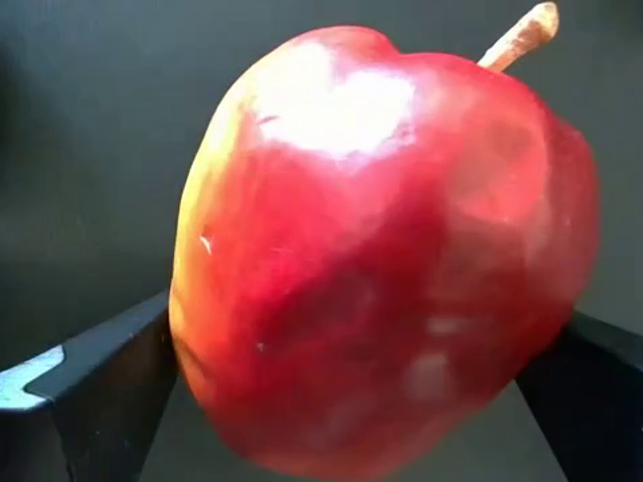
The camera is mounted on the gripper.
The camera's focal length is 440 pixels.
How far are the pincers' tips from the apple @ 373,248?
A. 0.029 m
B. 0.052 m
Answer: B.
